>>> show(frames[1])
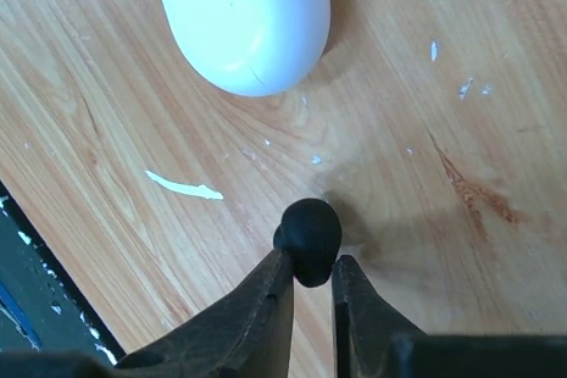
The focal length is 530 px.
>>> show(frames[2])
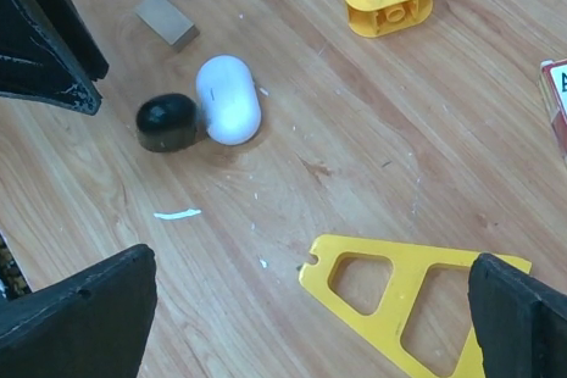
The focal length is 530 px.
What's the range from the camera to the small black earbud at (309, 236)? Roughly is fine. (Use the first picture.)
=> 0.14 metres.
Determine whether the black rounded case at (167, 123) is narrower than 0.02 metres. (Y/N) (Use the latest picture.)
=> N.
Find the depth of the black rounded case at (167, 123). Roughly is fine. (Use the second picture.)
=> 0.34 metres.
